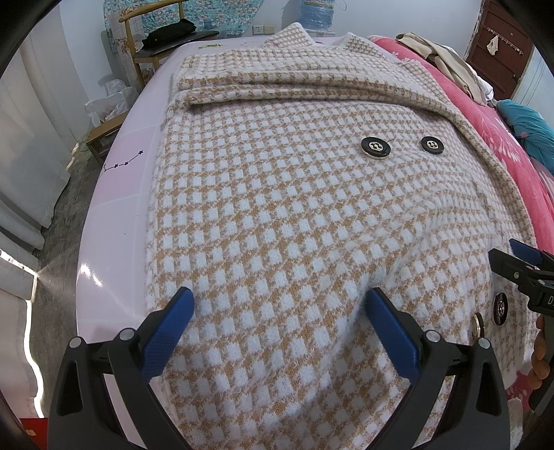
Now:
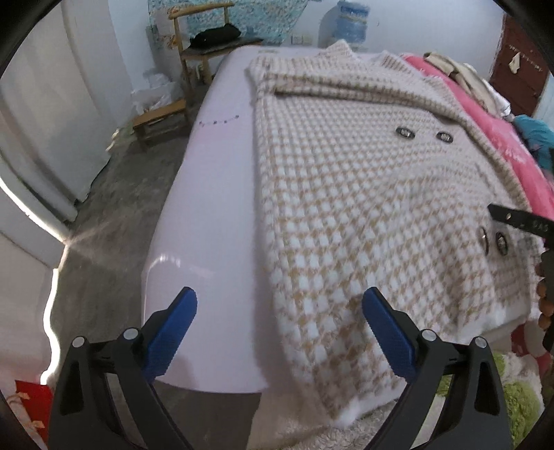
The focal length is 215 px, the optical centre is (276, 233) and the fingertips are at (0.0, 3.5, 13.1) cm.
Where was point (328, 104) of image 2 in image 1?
[262, 111]
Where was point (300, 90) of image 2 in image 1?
[223, 96]
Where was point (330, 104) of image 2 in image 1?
[265, 111]
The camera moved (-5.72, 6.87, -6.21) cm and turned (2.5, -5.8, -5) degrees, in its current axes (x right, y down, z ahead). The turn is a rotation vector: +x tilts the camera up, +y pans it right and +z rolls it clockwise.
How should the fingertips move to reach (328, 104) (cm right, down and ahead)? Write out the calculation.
Match in image 1: (262, 111)
Lens distortion: too large to triangulate
Depth ≈ 25.4 cm
Right of the camera ≈ 7.2 cm
Down from the camera ≈ -18.1 cm
From the fingertips = (right, down, depth) - fingertips = (7.2, -18.1, 25.4) - (0.0, 3.5, 13.1) = (7.2, -21.6, 12.3) cm
Between the fingers? no
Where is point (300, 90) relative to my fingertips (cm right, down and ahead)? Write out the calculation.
Match in image 1: (223, 96)
Lens distortion: too large to triangulate
Depth ≈ 25.1 cm
Right of the camera ≈ 3.4 cm
Down from the camera ≈ -20.2 cm
From the fingertips = (right, down, depth) - fingertips = (3.4, -20.2, 25.1) - (0.0, 3.5, 13.1) = (3.4, -23.7, 12.0) cm
Between the fingers? no
